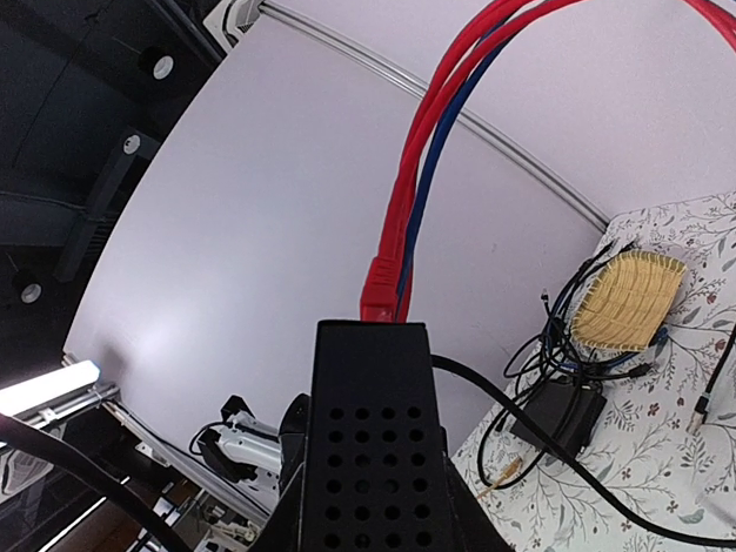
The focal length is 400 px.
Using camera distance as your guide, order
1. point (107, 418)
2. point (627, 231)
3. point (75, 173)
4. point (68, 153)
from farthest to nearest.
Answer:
point (107, 418) > point (75, 173) > point (68, 153) > point (627, 231)

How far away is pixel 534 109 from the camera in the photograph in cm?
61.3

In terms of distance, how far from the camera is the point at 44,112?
77.73 inches

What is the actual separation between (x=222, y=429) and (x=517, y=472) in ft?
1.41

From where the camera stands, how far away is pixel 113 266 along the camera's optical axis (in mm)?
831

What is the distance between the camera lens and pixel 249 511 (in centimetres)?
81.9

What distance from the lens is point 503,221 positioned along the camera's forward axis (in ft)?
2.64

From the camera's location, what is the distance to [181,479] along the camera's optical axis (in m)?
0.88

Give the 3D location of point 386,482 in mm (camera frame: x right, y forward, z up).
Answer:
(3, 65, -37)

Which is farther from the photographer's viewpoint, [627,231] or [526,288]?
[526,288]

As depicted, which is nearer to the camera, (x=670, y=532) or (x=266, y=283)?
(x=670, y=532)

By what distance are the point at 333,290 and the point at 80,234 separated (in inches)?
99.47

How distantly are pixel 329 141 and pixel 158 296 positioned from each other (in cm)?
51.9

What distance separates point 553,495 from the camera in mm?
421

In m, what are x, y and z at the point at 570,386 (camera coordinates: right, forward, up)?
(0.288, 0.505, -0.159)

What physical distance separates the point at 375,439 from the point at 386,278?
0.157ft

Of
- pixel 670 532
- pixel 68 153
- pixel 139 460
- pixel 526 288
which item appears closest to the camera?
pixel 670 532

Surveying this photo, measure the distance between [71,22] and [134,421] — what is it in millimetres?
2614

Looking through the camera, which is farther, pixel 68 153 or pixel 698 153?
pixel 68 153

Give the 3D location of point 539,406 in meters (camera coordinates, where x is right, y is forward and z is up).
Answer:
(0.262, 0.555, -0.202)

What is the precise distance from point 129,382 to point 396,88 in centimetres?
93.4

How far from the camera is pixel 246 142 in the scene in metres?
0.81

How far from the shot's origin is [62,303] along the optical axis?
110.34 inches
